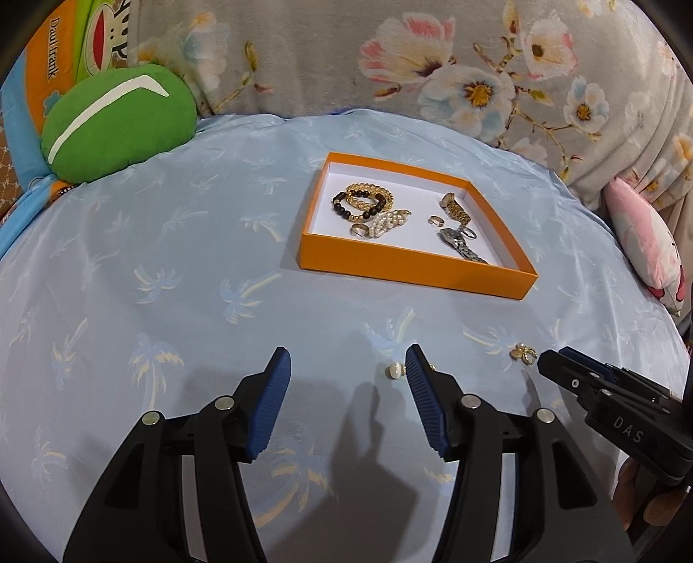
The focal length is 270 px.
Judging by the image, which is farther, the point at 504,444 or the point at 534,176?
the point at 534,176

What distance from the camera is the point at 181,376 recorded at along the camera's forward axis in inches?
4.85

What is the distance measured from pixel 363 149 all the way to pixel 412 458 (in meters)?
0.442

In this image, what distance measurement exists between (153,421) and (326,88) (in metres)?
0.586

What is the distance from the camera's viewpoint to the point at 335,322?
170mm

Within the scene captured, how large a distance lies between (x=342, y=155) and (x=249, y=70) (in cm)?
32.9

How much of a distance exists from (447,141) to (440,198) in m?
0.212

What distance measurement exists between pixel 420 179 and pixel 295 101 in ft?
1.106

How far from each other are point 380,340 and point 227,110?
22.80 inches

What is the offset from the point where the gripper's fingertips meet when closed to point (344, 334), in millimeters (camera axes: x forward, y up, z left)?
(35, 2, 1)

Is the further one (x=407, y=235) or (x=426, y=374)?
(x=407, y=235)

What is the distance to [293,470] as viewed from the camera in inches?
3.99

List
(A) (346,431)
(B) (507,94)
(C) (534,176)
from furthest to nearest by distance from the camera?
(C) (534,176), (B) (507,94), (A) (346,431)

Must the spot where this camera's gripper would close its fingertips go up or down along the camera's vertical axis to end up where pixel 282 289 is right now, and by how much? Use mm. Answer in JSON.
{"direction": "up", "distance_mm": 29}

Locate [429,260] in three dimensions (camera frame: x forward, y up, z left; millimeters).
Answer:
(189, 16, -61)

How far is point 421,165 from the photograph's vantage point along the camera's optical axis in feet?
1.355

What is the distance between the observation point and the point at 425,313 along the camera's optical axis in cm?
18.7

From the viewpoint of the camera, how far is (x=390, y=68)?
0.400m

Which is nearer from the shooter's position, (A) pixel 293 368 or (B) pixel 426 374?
(B) pixel 426 374

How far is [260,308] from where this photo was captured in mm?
169

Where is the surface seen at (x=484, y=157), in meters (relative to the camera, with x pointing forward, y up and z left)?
(0.455, 0.255, -0.284)

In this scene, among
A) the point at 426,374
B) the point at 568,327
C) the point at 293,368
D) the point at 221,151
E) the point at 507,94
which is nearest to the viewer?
the point at 426,374

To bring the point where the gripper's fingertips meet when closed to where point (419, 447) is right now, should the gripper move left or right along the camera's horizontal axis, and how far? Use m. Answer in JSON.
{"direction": "right", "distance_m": 0.039}

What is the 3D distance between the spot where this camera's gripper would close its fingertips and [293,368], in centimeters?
3.5

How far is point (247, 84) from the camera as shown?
415 millimetres

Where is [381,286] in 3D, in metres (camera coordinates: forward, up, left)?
(0.200, -0.003, -0.026)

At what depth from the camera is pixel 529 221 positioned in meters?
0.358
